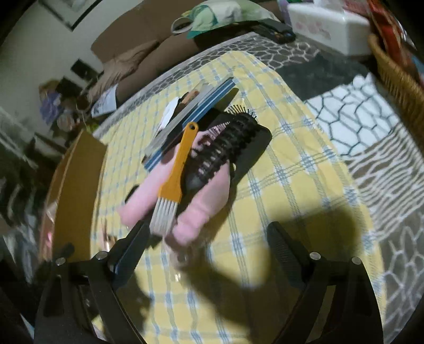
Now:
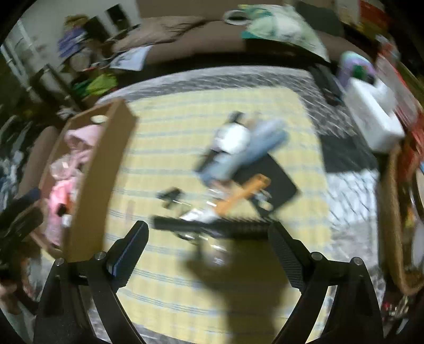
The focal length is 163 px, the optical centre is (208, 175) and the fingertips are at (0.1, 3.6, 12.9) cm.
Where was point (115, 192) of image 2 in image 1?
[94, 216]
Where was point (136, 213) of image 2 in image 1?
[109, 230]
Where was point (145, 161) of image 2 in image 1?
[113, 178]
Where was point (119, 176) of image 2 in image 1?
[96, 201]
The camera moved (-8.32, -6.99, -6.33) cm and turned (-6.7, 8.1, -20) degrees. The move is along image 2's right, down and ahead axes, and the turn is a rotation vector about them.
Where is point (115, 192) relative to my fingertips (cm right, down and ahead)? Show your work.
Match in image 1: (94, 216)
Lens distortion: too large to triangulate
Depth by eye: about 29.2 cm
Right of the camera: about -18.8 cm
Down from the camera: about 3.5 cm
Offset = (right, down, depth) - fingertips = (-18.8, 3.5, 29.2) - (0.1, 3.6, 12.9) = (-18.9, -0.1, 16.3) cm
Between the fingers? no
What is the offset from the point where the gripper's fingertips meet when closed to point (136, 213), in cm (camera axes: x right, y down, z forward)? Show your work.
Match in image 1: (109, 230)
Lens distortion: too large to triangulate
Depth by eye: about 27.1 cm
Right of the camera: about -13.0 cm
Down from the camera: about 6.9 cm
Offset = (right, down, depth) - fingertips = (-13.0, 6.9, 27.1) - (0.1, 3.6, 12.9) = (-13.1, 3.3, 14.2) cm
Between the fingers? no
